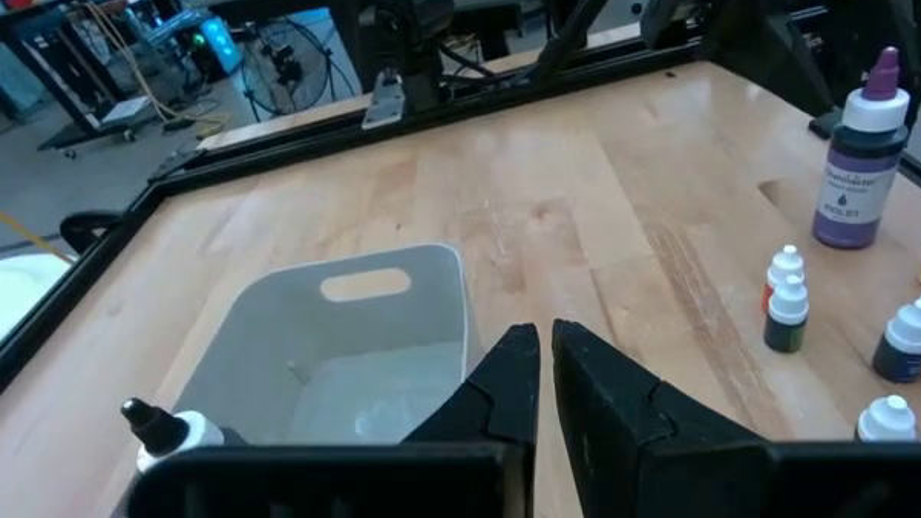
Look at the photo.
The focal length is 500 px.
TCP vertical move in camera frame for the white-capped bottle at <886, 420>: down
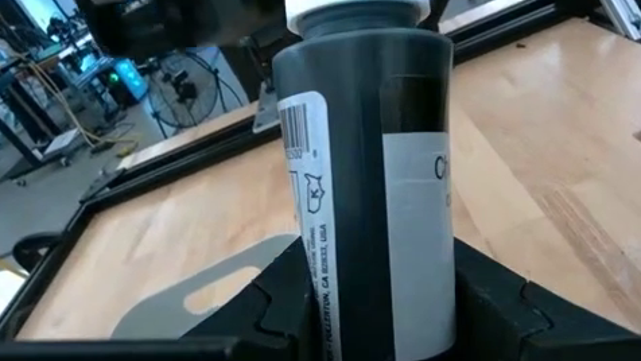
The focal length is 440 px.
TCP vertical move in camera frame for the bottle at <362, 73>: up
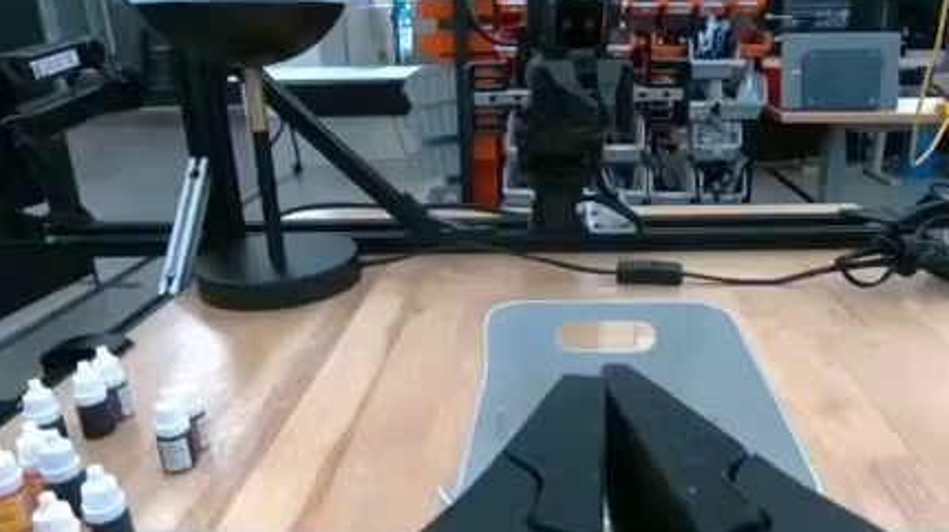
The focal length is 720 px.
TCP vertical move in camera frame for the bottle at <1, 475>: down
